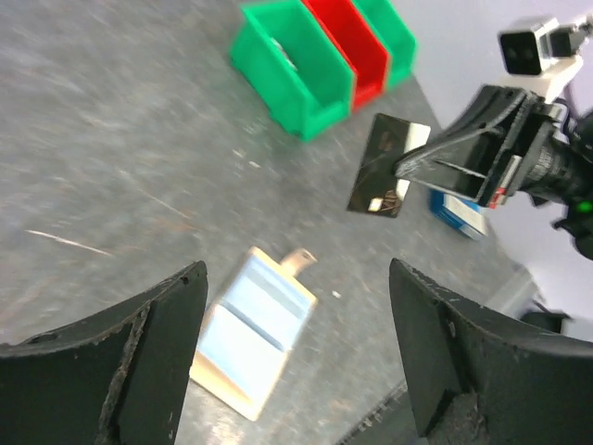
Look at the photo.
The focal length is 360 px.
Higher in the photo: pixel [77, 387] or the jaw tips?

The jaw tips

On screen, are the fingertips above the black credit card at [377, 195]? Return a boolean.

False

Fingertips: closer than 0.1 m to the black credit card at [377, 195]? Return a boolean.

False

